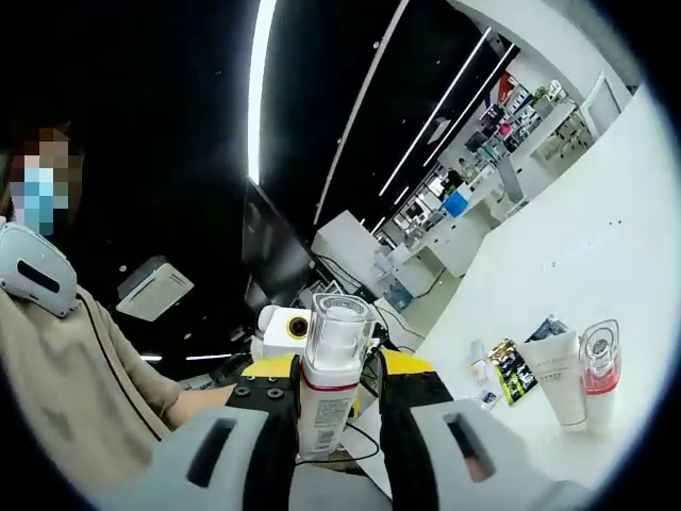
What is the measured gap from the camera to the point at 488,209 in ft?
7.938

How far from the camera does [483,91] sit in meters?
3.479

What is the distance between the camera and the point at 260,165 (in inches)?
89.70

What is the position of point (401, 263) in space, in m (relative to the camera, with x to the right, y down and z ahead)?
(1.064, 0.135, 3.674)

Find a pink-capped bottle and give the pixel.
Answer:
(600, 374)

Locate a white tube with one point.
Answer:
(554, 374)

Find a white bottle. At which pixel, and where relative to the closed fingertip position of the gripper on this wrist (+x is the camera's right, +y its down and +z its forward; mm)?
(329, 390), offset (-16, 9, -34)

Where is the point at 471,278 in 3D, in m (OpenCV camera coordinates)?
(0.545, 0.094, 0.797)

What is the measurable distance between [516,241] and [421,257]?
3226 millimetres

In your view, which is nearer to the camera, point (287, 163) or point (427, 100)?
point (287, 163)

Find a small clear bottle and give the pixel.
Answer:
[480, 367]

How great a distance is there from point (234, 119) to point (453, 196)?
8.542 feet

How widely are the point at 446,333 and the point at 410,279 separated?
3.195 m

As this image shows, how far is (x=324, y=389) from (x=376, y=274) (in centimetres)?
434.6

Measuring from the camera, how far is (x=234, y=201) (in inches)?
97.31

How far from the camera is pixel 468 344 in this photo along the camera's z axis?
47.1cm

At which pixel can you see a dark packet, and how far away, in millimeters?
(512, 372), 268 millimeters

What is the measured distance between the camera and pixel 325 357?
0.314ft

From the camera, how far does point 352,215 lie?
5449 millimetres

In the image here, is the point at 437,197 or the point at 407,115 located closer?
the point at 407,115

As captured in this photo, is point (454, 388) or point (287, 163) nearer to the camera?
point (454, 388)

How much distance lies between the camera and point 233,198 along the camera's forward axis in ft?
7.929
